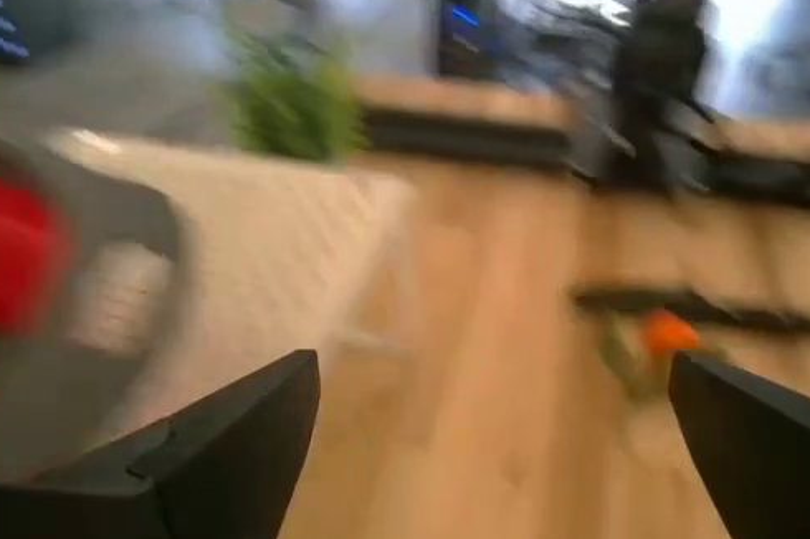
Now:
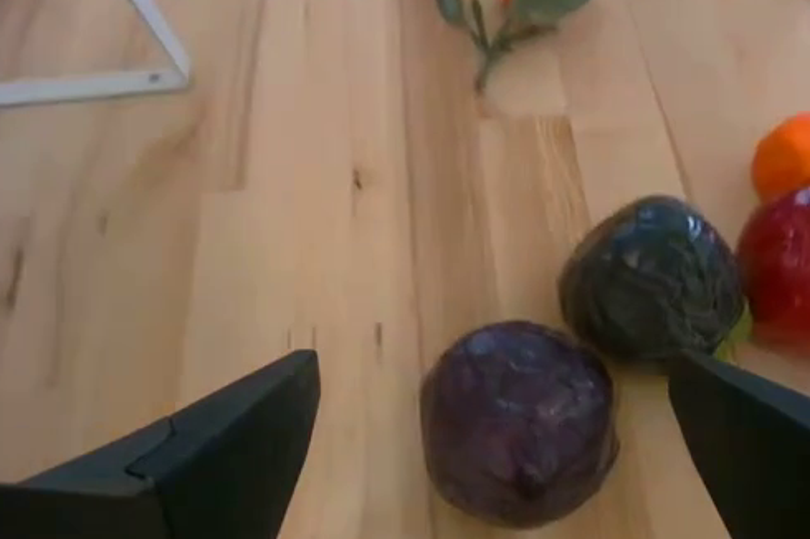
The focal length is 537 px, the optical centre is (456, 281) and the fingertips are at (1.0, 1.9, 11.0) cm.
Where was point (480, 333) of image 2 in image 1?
out of view
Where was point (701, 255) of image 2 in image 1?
out of view
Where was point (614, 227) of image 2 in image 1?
out of view
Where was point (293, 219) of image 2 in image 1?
[455, 489]
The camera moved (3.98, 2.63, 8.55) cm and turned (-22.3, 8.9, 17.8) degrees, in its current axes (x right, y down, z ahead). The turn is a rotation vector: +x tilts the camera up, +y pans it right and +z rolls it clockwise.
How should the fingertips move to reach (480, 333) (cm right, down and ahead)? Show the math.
Same point in image 1: out of view, so can't triangulate
Depth ≈ 17.0 cm
Right of the camera = (x − centre x) × depth / focal length = (480 − 456) × 17.0 / 537 = 0.8 cm
Down from the camera = (y − centre y) × depth / focal length = (333 − 281) × 17.0 / 537 = 1.6 cm
Offset = (right, down, depth) − fingertips = (0.8, 1.6, 17.0) − (1.0, 1.9, 11.0) = (-0.2, -0.3, 6.0) cm
If I closed now, would that point be between the fingertips? no
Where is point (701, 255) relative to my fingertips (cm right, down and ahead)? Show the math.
Same point in image 1: out of view, so can't triangulate
Depth ≈ 16.5 cm
Right of the camera = (x − centre x) × depth / focal length = (701 − 456) × 16.5 / 537 = 7.5 cm
Down from the camera = (y − centre y) × depth / focal length = (255 − 281) × 16.5 / 537 = -0.8 cm
Offset = (right, down, depth) − fingertips = (7.5, -0.8, 16.5) − (1.0, 1.9, 11.0) = (6.5, -2.7, 5.5) cm
If I closed now, would that point be between the fingertips? no
